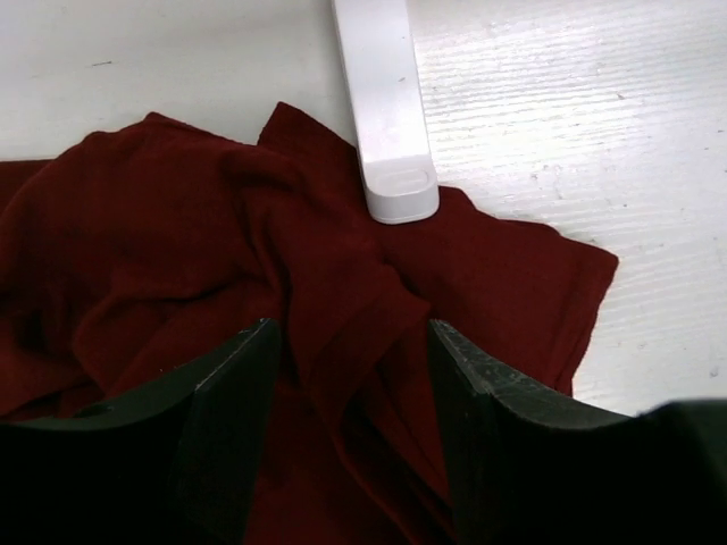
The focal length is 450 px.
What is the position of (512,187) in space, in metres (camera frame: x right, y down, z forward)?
(0.066, -0.041, 0.199)

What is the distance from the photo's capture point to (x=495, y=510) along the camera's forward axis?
0.07 metres

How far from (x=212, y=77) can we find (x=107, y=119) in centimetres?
5.5

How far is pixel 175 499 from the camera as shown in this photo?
7.3 cm

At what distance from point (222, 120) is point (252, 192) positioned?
0.06 m

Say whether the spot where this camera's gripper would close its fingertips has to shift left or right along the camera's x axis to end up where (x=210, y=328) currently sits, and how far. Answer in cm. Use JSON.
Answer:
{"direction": "left", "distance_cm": 5.8}

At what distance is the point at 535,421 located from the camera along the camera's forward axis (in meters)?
0.06

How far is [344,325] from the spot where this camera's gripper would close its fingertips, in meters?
0.01

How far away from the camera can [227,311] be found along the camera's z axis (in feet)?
0.59

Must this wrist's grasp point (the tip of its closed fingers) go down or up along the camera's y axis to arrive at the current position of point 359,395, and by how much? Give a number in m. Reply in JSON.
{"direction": "down", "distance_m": 0.027}

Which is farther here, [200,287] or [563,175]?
[563,175]

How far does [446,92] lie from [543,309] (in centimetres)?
10.4

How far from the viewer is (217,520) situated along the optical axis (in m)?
0.09

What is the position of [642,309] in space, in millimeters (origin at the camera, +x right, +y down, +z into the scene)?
(125, 14, 200)

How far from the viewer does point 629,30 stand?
0.623 ft

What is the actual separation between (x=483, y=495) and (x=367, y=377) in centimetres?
8.6

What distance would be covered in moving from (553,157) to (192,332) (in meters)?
0.17

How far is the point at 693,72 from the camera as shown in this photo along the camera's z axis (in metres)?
0.19

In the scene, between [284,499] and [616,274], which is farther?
[616,274]

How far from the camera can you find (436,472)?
0.553 ft

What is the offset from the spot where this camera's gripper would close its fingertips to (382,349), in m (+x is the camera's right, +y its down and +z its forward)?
(0.011, 0.009, 0.011)

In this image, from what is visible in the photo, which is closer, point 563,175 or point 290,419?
point 290,419

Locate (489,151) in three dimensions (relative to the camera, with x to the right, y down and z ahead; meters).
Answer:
(0.055, -0.057, 0.198)

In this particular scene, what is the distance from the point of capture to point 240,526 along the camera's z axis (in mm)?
108

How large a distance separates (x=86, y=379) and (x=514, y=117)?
21.8 centimetres
